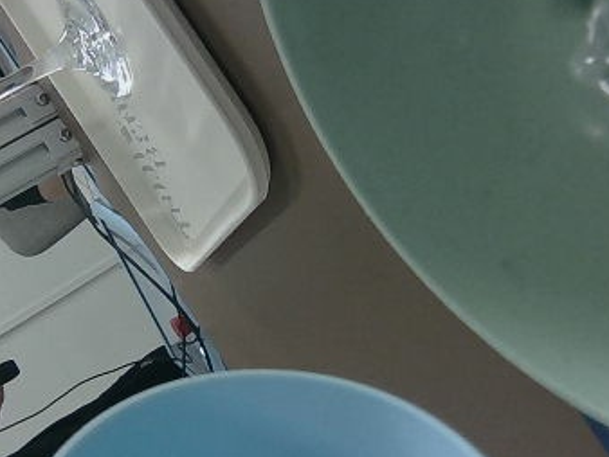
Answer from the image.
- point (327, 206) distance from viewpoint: 335 mm.
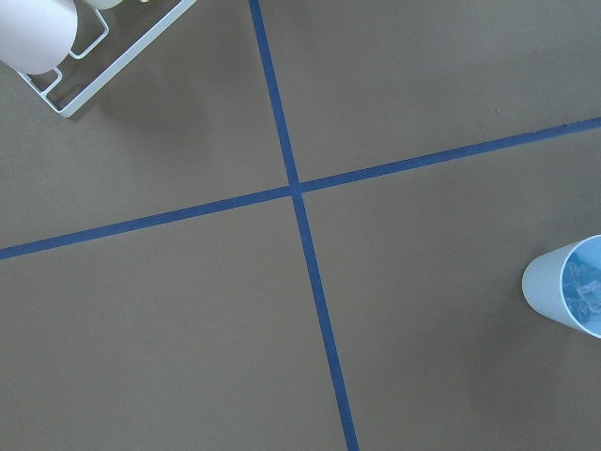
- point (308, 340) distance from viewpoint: 398 mm.
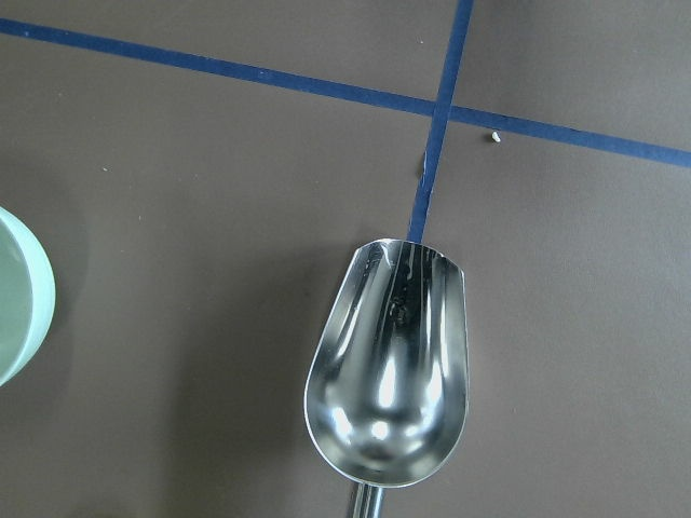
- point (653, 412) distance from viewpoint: 331 mm.
